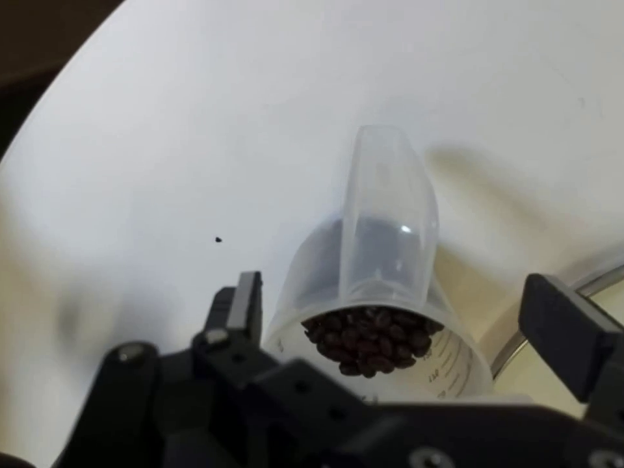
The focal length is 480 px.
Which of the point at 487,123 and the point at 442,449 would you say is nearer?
the point at 442,449

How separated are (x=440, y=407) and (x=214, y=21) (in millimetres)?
180

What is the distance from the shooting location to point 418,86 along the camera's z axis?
0.689ft

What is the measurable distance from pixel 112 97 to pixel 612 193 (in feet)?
0.77

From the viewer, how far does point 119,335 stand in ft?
0.92

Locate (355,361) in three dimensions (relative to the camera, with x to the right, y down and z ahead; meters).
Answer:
(0.020, 0.059, 0.219)

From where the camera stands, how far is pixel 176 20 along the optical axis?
20.6 centimetres

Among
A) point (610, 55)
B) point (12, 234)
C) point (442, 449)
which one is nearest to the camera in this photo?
point (442, 449)

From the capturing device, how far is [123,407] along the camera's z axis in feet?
0.30

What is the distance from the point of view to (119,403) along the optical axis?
0.302ft

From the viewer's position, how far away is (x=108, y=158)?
23.3 cm

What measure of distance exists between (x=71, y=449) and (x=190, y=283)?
18.2 centimetres

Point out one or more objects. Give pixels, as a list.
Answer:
- jug (384, 257)

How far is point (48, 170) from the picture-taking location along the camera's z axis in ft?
0.78

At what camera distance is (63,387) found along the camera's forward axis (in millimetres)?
301

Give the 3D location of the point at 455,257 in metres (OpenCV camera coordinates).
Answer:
(0.072, 0.012, 0.243)

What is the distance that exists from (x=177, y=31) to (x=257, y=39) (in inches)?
1.39
